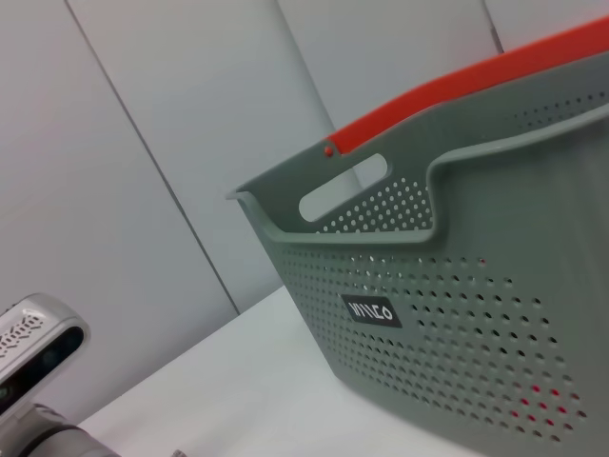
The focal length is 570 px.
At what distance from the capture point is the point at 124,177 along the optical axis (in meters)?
0.792

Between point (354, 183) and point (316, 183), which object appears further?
point (354, 183)

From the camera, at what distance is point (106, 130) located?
0.778 metres

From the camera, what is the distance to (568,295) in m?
0.241

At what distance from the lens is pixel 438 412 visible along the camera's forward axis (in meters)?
0.371

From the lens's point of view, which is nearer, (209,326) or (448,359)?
(448,359)

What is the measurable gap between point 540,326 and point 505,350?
32 millimetres

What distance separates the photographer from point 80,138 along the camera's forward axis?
76.4 cm

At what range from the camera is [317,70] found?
851 millimetres

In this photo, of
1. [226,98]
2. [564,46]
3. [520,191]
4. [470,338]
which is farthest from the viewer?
[226,98]

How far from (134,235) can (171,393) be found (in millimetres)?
233

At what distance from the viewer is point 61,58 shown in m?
0.750

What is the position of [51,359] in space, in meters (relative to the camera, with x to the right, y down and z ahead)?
(-0.161, 0.081, 0.362)

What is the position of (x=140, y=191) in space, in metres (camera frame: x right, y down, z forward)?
(-0.236, -0.053, 0.802)

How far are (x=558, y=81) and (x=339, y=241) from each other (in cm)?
25.7

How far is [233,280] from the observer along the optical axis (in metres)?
0.871

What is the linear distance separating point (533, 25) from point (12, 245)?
0.641m

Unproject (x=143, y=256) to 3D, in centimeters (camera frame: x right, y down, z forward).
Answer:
(-23.4, 3.7, 80.8)

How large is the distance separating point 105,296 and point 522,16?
60.8cm

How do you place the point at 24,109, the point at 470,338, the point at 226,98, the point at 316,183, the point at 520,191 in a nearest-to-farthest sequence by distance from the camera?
the point at 520,191 → the point at 470,338 → the point at 316,183 → the point at 24,109 → the point at 226,98

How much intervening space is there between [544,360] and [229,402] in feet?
1.288

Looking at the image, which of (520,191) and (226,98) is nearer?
(520,191)

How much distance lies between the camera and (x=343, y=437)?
449 mm
